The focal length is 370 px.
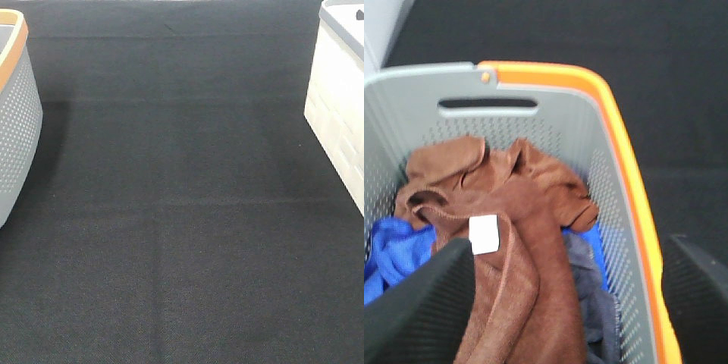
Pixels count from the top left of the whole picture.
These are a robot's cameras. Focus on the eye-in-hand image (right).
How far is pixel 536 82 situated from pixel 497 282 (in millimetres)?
220

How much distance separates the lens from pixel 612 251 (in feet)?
1.244

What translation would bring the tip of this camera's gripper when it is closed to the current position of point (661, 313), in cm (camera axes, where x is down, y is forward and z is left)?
(6.0, 12.7, -7.0)

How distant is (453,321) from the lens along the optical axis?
0.342 ft

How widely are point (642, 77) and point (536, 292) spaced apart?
482 millimetres

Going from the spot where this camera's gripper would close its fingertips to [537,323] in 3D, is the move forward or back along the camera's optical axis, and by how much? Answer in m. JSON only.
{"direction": "forward", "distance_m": 0.215}

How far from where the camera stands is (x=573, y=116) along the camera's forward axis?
0.444 metres

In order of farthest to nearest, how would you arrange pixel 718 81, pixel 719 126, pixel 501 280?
pixel 718 81 → pixel 719 126 → pixel 501 280

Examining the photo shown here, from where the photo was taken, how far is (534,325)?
1.105 feet

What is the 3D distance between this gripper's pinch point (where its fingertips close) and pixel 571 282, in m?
0.253

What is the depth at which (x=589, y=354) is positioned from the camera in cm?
32.4

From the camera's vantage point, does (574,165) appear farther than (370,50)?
No

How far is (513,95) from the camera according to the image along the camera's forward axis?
1.425ft

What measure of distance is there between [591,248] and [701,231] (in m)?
0.169

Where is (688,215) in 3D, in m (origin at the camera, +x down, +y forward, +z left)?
(0.046, 0.508, -0.196)

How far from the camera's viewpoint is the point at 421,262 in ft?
1.287

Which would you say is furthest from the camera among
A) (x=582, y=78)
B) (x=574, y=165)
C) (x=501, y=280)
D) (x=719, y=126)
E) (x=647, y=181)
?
(x=719, y=126)

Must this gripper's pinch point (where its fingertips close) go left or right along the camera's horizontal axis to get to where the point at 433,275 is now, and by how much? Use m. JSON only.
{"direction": "left", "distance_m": 0.034}

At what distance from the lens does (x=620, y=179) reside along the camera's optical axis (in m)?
0.337

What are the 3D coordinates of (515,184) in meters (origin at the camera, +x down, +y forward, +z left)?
(0.003, 0.417, 0.034)

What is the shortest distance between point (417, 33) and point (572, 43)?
0.308 metres

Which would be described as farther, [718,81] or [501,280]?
[718,81]

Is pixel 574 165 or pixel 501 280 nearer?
pixel 501 280

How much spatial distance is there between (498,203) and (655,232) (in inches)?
8.74

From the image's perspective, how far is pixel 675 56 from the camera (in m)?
0.722

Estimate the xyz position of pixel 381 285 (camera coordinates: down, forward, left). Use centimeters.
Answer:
(9.8, 37.5, 15.7)
